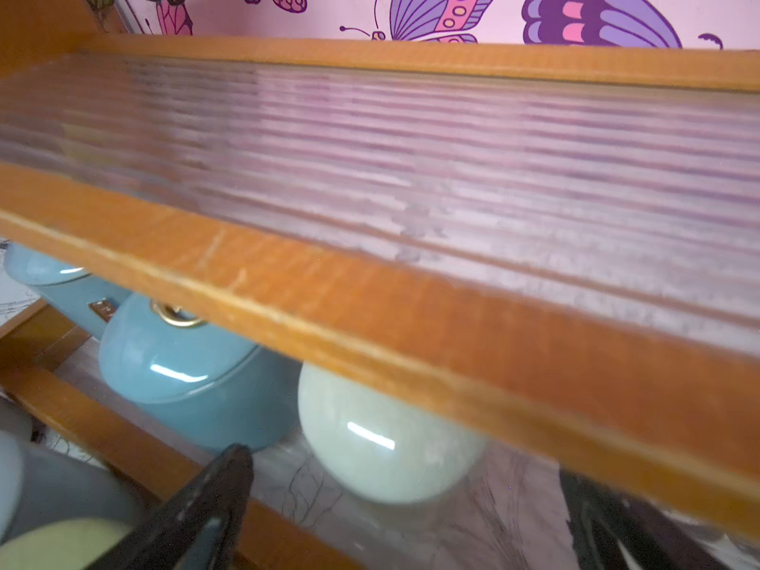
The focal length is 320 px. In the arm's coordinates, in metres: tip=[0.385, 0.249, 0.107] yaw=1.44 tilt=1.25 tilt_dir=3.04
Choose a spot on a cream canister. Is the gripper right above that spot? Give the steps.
Cream canister: pixel (387, 439)
Where the gripper would land: (404, 462)
Gap right in the picture ≈ -0.005 m
Gap up in the picture ≈ 0.005 m
Picture right, in the arm's axes = (cos(yaw), sin(yaw)) = (cos(1.44), sin(1.44)) = (0.130, 0.991)
Picture up, in the arm's axes = (-sin(yaw), cos(yaw)) = (-0.991, 0.130)
Move = gap right · picture right + gap up · picture up = -0.005 · (0.130, 0.991) + 0.005 · (-0.991, 0.130) = (-0.006, -0.004) m
Target = tip + move = (0.385, 0.249) + (-0.006, -0.004) = (0.379, 0.245) m
Length of the move = √((-0.006)² + (-0.004)²) = 0.007 m
Lined up (within 0.02 m)? 0.007 < 0.02, so yes
